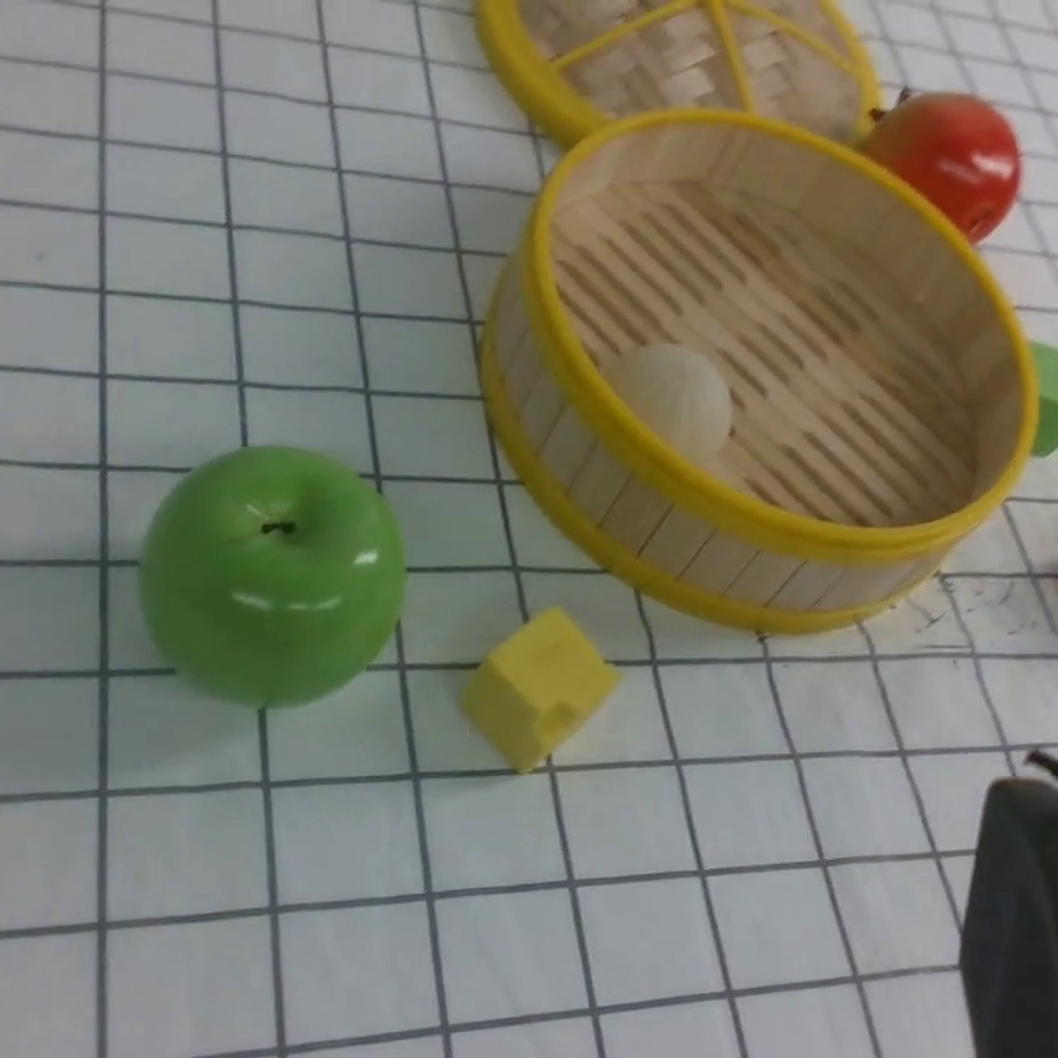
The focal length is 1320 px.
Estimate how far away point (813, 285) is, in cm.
60.4
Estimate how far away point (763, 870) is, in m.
0.462
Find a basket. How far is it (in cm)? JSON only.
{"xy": [731, 240], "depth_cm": 60.4}
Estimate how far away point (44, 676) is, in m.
0.412
